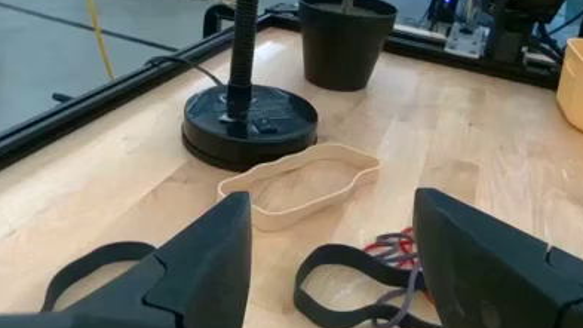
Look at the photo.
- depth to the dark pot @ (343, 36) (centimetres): 54.0
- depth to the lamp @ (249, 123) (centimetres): 42.3
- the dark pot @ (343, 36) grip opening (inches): 3.6
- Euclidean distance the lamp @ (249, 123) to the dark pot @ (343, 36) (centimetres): 18.0
